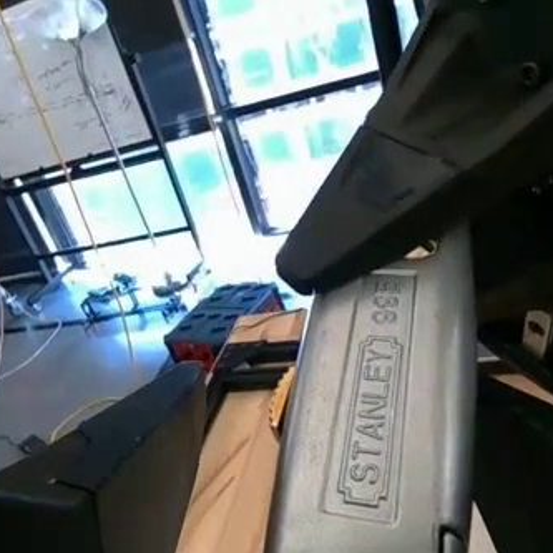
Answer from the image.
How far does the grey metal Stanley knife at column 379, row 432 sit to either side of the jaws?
Right by 0.5 cm
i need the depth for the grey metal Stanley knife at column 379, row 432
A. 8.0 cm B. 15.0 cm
A
